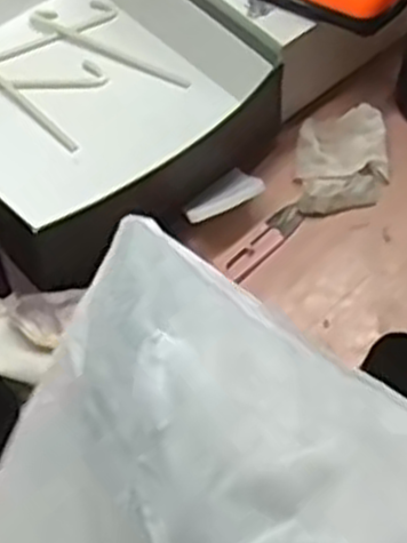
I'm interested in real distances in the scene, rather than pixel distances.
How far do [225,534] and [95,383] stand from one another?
0.111 m

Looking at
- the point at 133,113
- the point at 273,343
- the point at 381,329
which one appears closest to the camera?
the point at 273,343

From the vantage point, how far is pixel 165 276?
0.473 metres

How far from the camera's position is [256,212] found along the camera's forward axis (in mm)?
795

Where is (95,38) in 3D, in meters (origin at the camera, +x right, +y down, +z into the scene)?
(-0.106, -0.228, 0.889)

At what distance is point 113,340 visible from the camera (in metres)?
0.458

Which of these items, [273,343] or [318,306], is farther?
[318,306]

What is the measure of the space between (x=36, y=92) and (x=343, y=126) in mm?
288

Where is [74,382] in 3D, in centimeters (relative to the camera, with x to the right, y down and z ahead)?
(-6.3, 5.4, 46.2)

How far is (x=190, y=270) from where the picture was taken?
483mm

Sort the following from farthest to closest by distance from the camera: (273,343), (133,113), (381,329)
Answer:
(133,113), (381,329), (273,343)

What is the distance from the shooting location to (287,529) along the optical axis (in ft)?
1.184

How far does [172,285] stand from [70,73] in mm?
456

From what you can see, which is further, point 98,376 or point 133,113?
point 133,113

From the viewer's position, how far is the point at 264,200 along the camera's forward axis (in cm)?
80.4

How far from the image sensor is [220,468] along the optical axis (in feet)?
1.288

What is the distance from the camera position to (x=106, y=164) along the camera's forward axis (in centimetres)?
80.8

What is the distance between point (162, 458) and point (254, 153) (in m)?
0.462

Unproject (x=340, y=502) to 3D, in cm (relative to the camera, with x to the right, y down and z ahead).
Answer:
(5.3, 8.8, 35.9)

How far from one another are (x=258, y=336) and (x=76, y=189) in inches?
14.96

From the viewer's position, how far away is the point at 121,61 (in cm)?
87.5

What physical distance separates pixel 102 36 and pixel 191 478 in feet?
1.938

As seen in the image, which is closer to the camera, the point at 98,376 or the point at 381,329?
the point at 98,376
